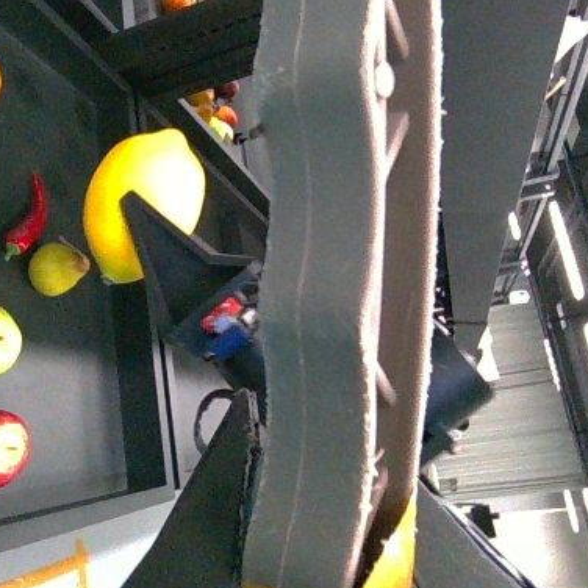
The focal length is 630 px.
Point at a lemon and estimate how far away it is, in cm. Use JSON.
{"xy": [57, 265], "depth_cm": 80.0}
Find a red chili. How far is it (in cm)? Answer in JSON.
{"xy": [30, 227], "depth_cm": 80.4}
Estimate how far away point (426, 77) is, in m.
0.062
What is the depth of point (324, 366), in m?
0.058
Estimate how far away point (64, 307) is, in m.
0.874
